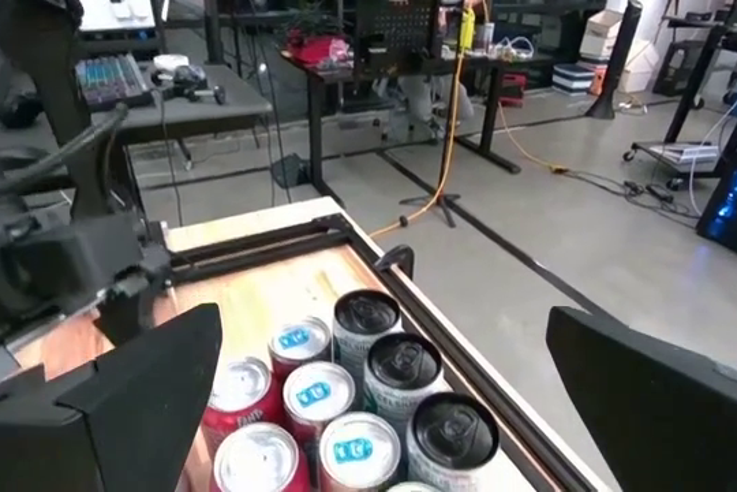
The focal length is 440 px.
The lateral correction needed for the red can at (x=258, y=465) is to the left.
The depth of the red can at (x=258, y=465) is 282 mm.
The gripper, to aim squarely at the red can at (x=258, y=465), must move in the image down.
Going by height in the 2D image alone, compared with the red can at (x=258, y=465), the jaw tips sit higher.
